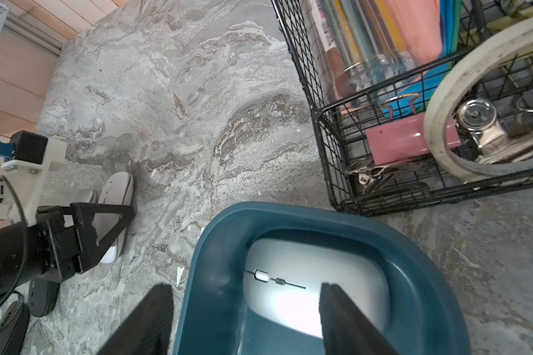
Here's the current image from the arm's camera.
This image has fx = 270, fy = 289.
What's the left-right separation from the fingertips to the silver mouse at (356,282)? (Unit: centimetres) Round it. Format: JSON Count right as positive.
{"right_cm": 7}

What distance along the pointing axis separates the jaws from the silver mouse at (356,282)? (Unit: centimetres) Round it. Format: JSON
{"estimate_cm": 6}

